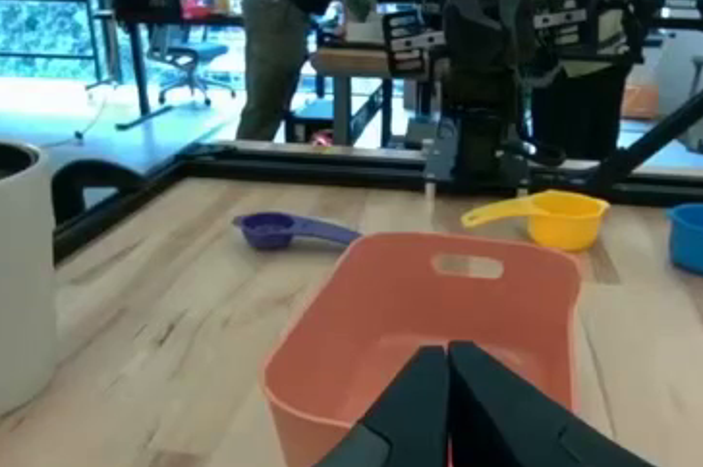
**Question:** Project the fingertip-to-basket at <429, 321> vector onto the approach axis: how long is it? Tell me briefly.
**Answer:** Approximately 30.7 centimeters.

